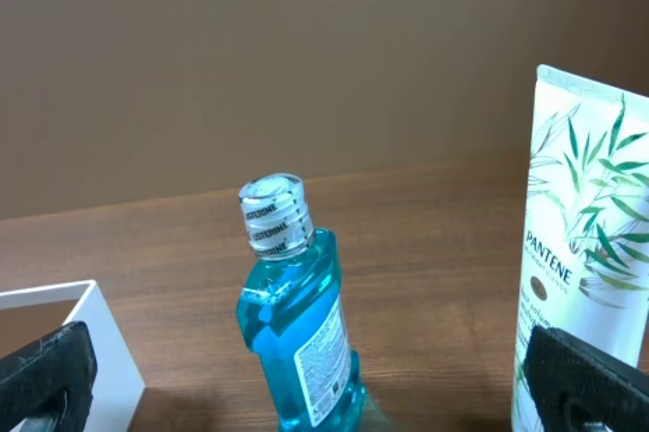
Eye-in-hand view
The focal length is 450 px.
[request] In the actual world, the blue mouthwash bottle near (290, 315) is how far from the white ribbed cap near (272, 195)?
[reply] about 57 millimeters
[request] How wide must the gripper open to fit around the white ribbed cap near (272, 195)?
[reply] about 29 millimeters
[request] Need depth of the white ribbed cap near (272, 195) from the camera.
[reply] about 205 millimeters
